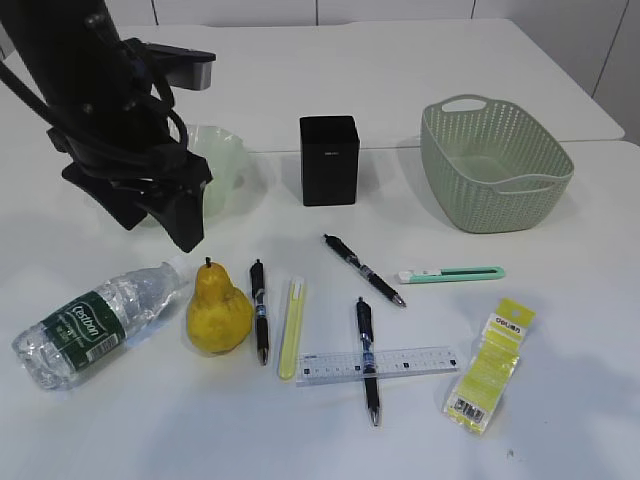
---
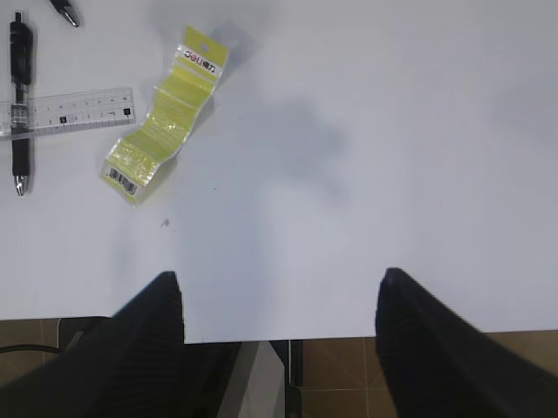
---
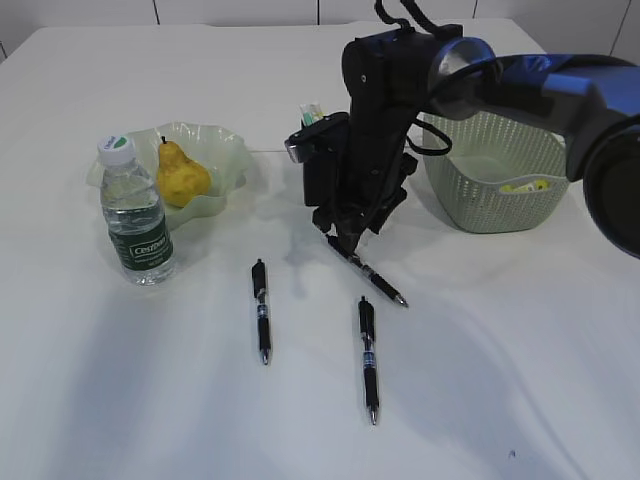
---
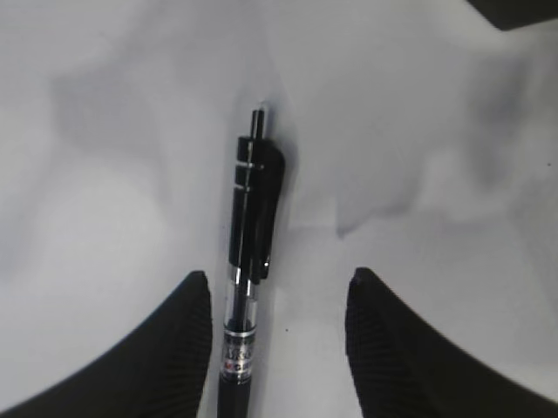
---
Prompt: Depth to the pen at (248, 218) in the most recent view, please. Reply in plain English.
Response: 13.6 centimetres, roughly.

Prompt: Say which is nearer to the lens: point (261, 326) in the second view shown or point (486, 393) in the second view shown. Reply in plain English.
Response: Point (486, 393) in the second view shown is nearer.

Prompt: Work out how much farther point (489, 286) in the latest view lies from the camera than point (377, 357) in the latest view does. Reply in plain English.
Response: 6.5 centimetres behind.

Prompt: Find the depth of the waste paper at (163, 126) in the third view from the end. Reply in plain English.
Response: The waste paper at (163, 126) in the third view from the end sits about 34.6 centimetres away.

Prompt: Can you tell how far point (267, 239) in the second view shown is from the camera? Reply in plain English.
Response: It's about 34.5 centimetres away.

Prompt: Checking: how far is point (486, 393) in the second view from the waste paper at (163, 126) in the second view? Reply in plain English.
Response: Roughly 31.9 centimetres in a straight line.

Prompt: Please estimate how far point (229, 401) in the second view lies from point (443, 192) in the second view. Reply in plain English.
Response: The distance is about 59.5 centimetres.

